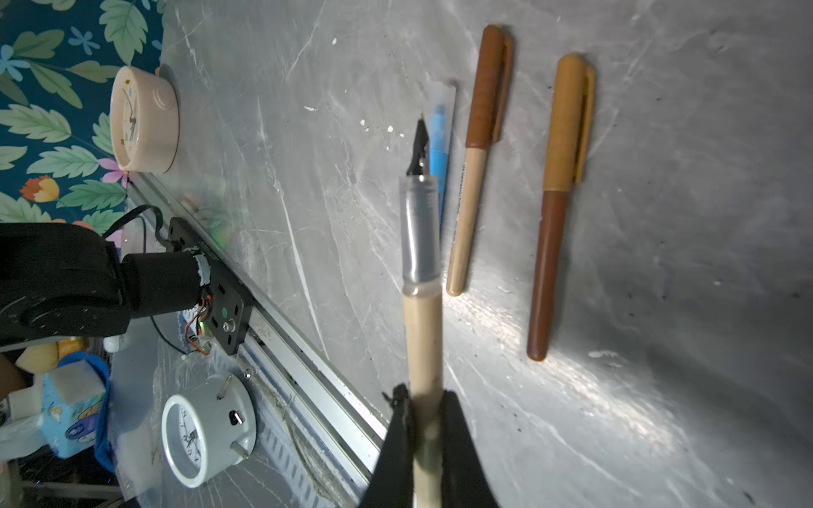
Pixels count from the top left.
viewer distance to the brown pen located at (574, 92): 5 inches
dist the brown cap located at (498, 45) to the brown pen located at (574, 92): 2 inches
